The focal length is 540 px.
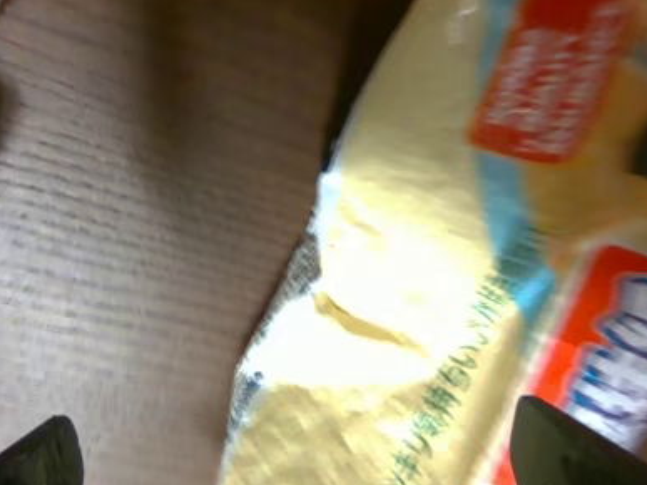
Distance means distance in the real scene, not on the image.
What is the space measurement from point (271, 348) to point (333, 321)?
21 mm

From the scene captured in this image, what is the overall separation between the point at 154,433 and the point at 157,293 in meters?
0.05

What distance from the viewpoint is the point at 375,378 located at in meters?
0.13

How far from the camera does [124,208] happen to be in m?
0.13

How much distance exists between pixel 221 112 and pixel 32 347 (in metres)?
0.08

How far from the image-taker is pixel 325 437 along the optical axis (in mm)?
134

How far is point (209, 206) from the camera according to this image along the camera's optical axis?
0.14m

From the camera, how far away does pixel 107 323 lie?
141 millimetres

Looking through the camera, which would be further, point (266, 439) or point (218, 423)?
point (218, 423)

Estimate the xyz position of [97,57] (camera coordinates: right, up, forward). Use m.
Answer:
(-0.049, 0.040, 0.116)

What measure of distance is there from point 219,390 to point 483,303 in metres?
0.08

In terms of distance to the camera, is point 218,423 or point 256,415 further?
point 218,423

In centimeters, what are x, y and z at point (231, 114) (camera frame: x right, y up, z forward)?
(-2.2, 3.0, 12.9)

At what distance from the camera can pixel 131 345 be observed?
0.15 metres

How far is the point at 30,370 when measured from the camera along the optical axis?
0.14 meters

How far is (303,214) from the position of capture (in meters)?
0.14

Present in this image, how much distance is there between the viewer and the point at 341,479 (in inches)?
5.17

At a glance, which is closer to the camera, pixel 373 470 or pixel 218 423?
pixel 373 470

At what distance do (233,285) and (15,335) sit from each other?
58 mm

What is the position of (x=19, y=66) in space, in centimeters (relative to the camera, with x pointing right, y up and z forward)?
(-6.5, 3.8, 11.2)
